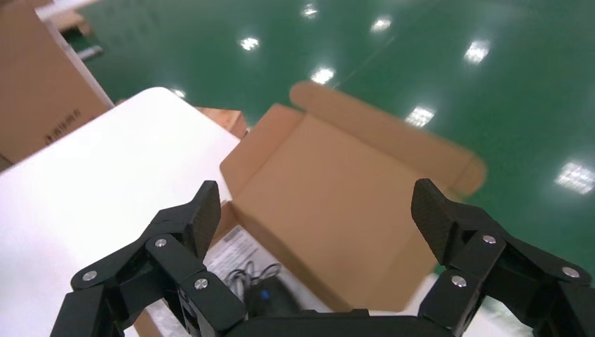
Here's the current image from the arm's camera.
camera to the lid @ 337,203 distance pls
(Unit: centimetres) 40.0
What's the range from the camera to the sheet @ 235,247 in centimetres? 44.8
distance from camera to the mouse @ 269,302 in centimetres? 37.9
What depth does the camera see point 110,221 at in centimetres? 50.9
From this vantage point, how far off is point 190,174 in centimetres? 54.8
